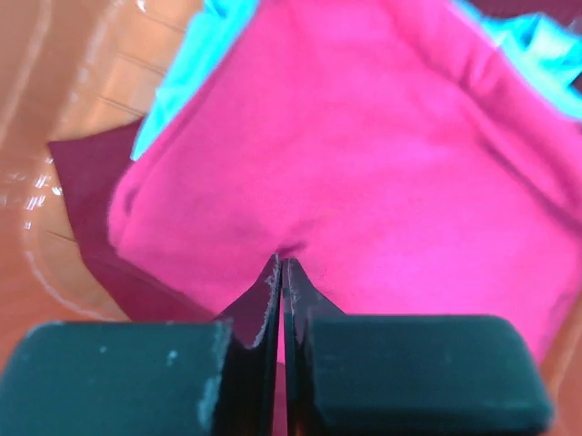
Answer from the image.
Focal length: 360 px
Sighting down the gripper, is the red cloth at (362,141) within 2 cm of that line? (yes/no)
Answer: no
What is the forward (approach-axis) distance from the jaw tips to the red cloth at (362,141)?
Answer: around 2.3 in
